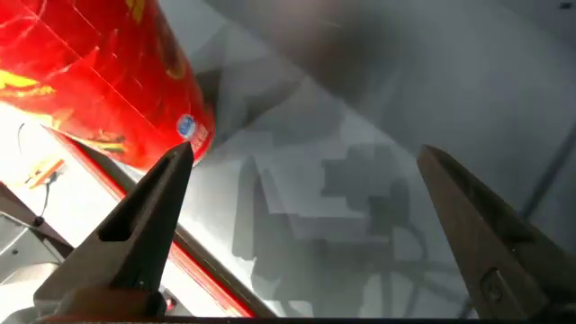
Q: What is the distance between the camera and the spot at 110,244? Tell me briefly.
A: The camera is separated from the spot at 110,244 by 7.3cm.
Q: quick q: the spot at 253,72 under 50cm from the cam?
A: Yes.
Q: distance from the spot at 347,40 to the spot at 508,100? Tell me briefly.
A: The estimated distance from the spot at 508,100 to the spot at 347,40 is 13.9cm.
